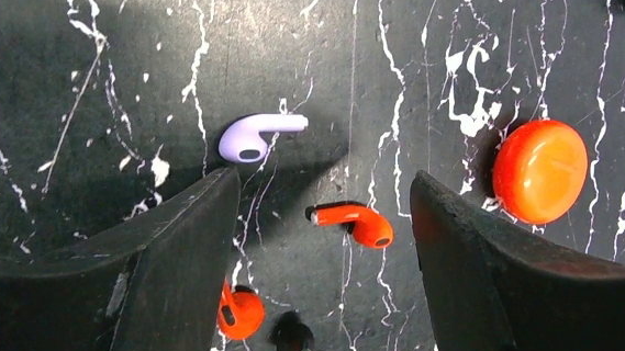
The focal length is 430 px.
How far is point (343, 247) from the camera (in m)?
0.18
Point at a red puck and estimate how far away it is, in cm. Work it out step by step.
Pixel: (539, 170)
Opposite edges: (521, 220), (558, 120)
Apparent size = √((558 - 521)² + (220 - 120)²) = 107 px
Actual size ≈ 4.9 cm
Depth = focal length · actual size / apparent size = 430 · 4.9 / 107 = 19.7 cm
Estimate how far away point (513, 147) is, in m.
0.19
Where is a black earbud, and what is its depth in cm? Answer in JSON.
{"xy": [291, 338], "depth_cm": 16.4}
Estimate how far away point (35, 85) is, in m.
0.12
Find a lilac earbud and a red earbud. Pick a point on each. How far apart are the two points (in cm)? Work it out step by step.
Lilac earbud: pixel (258, 137), depth ≈ 15.1 cm
Red earbud: pixel (358, 223), depth ≈ 16.9 cm
Offset in the image plane ≈ 5.0 cm
Depth offset = 16.9 - 15.1 = 1.8 cm
Total distance = √(offset in the image plane² + depth offset²) = √(5.0² + 1.8²) = 5.3 cm
